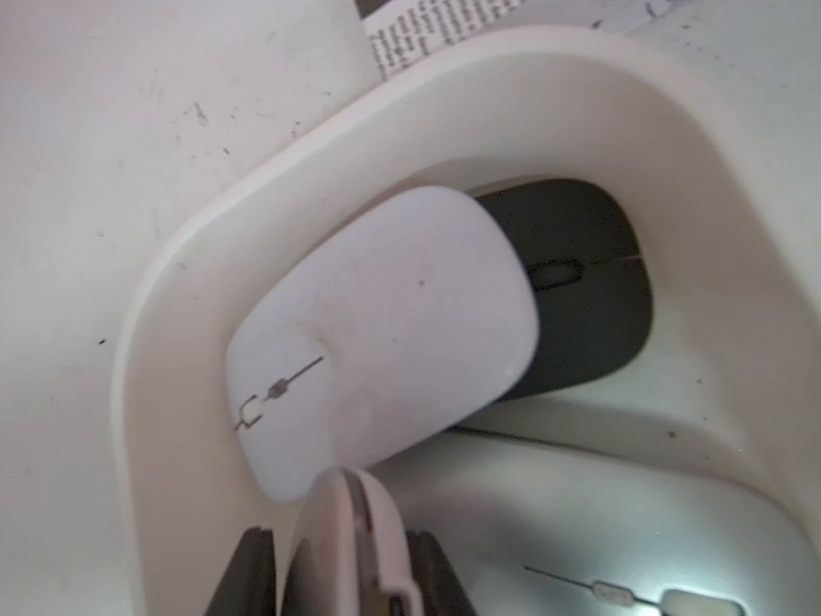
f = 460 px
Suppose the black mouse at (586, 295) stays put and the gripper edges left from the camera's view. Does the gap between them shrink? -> no
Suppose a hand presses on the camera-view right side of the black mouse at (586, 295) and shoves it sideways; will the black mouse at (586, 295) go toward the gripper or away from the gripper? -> toward the gripper
